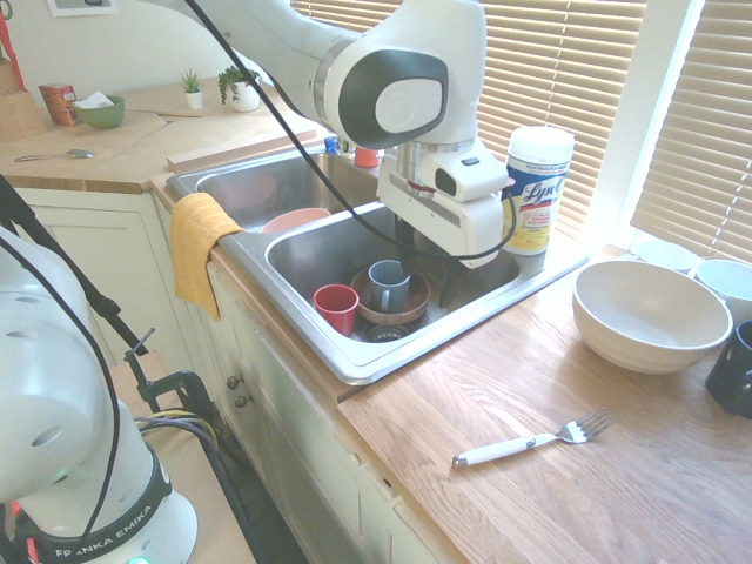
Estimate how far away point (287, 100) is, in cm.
48.6
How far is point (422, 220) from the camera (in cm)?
55.7
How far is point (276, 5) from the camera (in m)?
0.42
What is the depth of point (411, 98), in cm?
39.7
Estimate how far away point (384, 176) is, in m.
0.60
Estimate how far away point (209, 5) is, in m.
0.38
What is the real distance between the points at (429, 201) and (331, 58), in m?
0.20
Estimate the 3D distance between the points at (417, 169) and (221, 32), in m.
0.22
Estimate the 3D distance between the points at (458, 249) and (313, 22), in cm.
27.0
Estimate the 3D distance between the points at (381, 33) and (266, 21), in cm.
11.0
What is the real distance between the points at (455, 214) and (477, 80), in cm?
13.3
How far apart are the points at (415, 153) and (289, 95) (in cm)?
14.0
